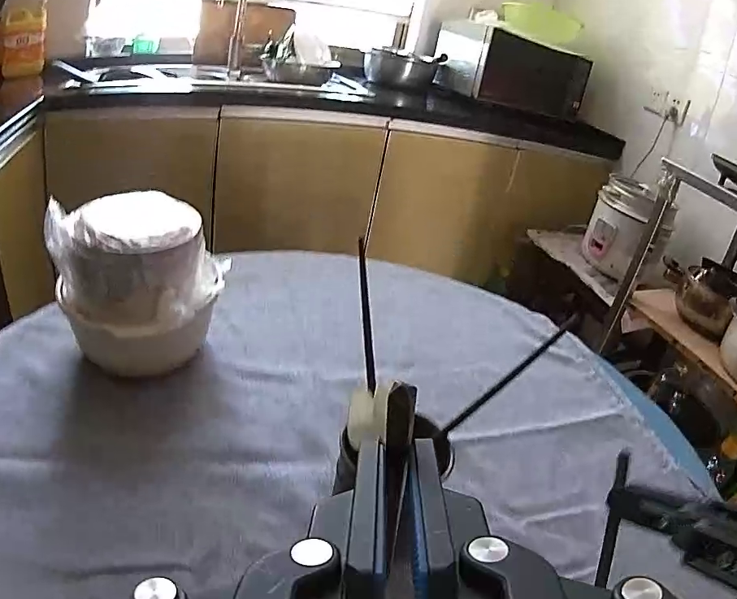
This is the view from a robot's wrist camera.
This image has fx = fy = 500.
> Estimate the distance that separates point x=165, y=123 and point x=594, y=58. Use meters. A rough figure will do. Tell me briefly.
Between point x=165, y=123 and point x=594, y=58, the distance is 1.46 m.
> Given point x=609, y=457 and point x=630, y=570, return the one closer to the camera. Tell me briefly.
Looking at point x=609, y=457 and point x=630, y=570, what sits nearer the lens is point x=630, y=570.
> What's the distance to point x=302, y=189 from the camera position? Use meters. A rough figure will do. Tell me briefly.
Measured from the camera, point x=302, y=189 is 1.22 m away.
